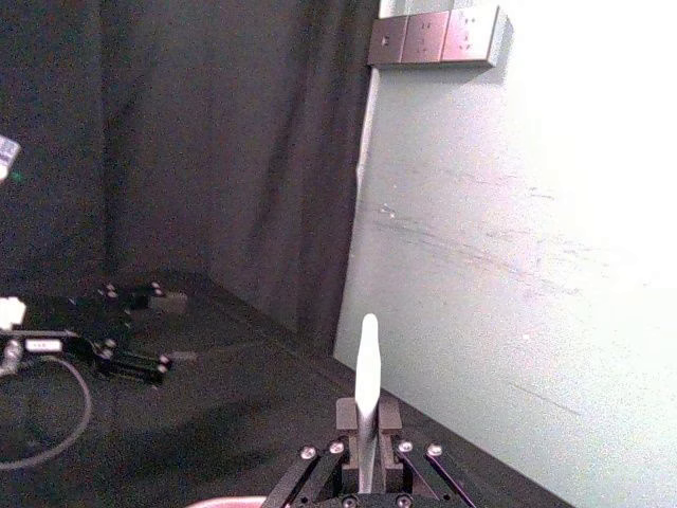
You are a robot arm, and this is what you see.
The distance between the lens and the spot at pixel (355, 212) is 96.8 centimeters.
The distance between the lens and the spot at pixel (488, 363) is 77.0 centimeters.
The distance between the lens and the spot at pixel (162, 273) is 85.1 centimeters.
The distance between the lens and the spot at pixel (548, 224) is 68.3 centimeters.
